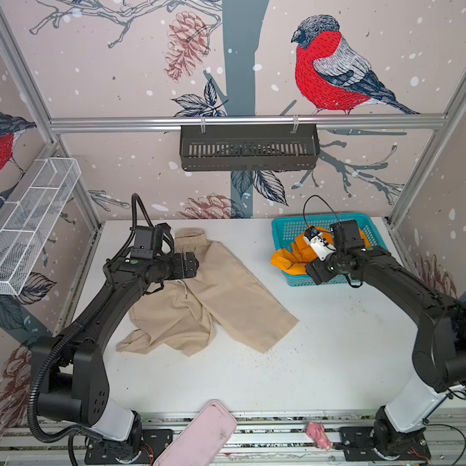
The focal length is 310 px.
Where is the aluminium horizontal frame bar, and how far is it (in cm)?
(249, 123), 92.1 cm
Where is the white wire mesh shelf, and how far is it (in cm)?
(2, 267), 70.6 cm
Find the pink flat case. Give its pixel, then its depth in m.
(183, 464), 0.694 m
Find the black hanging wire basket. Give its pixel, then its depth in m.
(201, 150), 0.951 m
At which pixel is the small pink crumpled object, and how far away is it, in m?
(316, 431), 0.733 m
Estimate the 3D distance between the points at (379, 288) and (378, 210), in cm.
69.7
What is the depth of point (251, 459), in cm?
73.0
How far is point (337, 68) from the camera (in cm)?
86.3
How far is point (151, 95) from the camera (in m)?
0.906
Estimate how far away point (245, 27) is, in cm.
79.0
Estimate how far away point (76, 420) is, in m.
0.438
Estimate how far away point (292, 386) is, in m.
0.851
